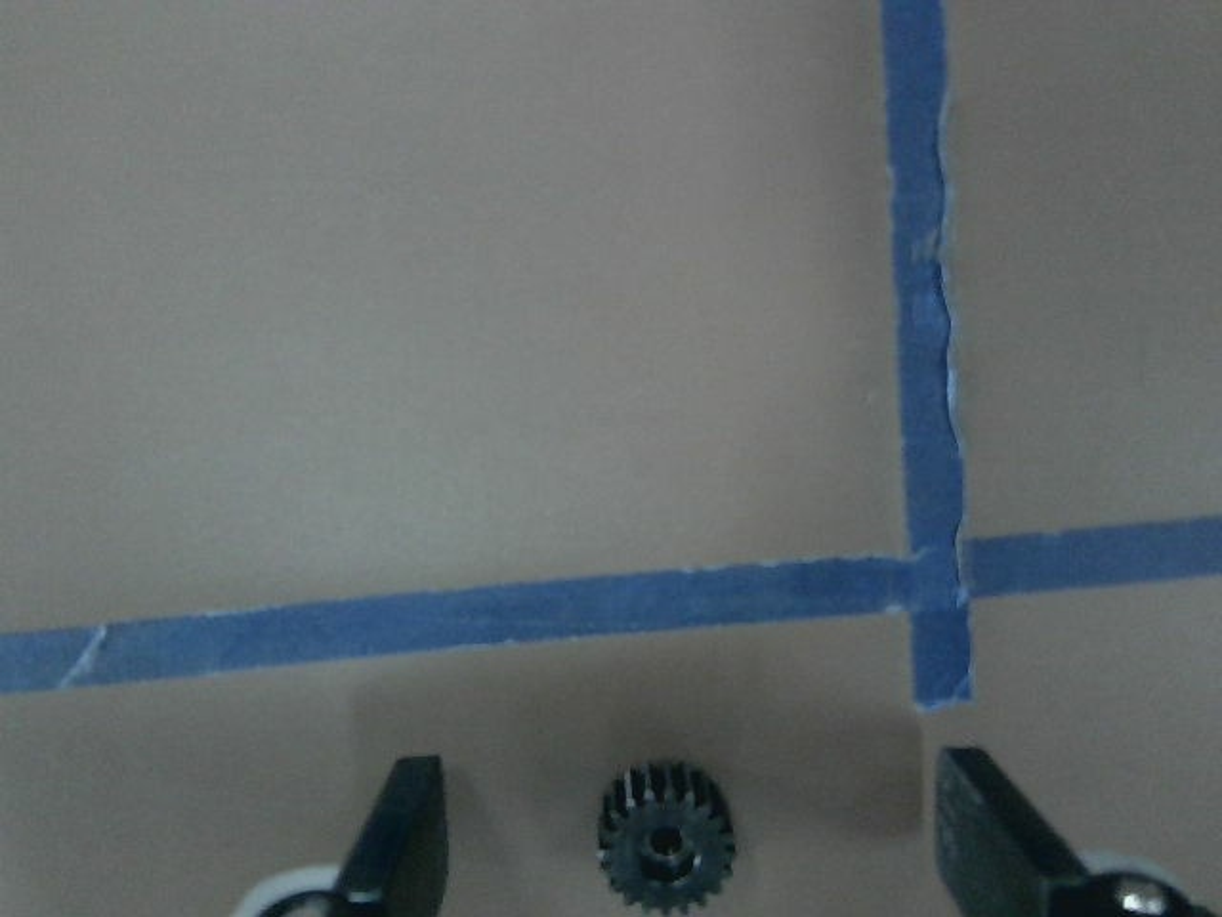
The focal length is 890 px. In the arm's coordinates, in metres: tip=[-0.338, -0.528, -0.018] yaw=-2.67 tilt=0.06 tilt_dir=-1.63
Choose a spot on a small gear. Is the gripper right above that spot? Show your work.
Small gear: pixel (663, 826)
Going straight down, the gripper lands at: (684, 779)
Error right in the image ≈ -0.005 m
Error up in the image ≈ 0.000 m
Image right, in the arm's axes = (cos(yaw), sin(yaw)) = (cos(-2.67), sin(-2.67)) = (-0.891, -0.454)
Image up, in the arm's axes = (-sin(yaw), cos(yaw)) = (0.454, -0.891)
Move = error right × image right + error up × image up = -0.005 × (-0.891, -0.454) + 0.000 × (0.454, -0.891) = (0.004, 0.002) m
Goal = tip + move = (-0.338, -0.528) + (0.004, 0.002) = (-0.334, -0.526) m
Length of the move = √(0.004² + 0.002²) = 0.004 m
Lined up (within 0.02 m)? 0.004 < 0.02, so yes
